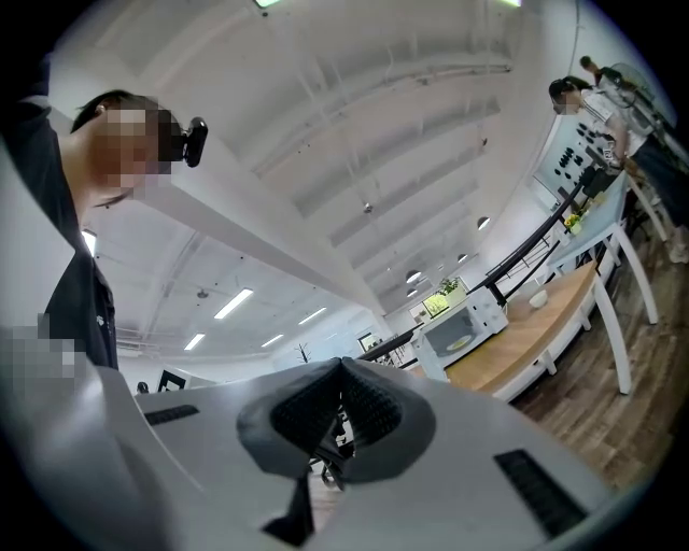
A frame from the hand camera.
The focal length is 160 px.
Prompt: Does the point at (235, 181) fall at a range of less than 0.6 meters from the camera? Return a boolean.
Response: false

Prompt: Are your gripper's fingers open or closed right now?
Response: The gripper looks closed, with the tips of its fingers touching.

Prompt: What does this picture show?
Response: It shows a wrist or gripper camera's fisheye view of a bright room with a white microwave on a wooden-topped table, people nearby and dark gripper fingers in front.

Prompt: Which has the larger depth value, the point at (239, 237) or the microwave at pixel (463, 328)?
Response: My answer is the point at (239, 237).

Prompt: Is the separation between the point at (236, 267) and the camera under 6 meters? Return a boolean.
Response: true

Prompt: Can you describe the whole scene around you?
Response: I'm in a large, bright room with a white ceiling, strip lights and a wood-look floor. A person in dark clothing with a device on their head is close by on the left, and other people are standing by tables on the right. A wooden-topped table with white legs holds a white microwave and a small pale bowl, and there are some plants nearby.

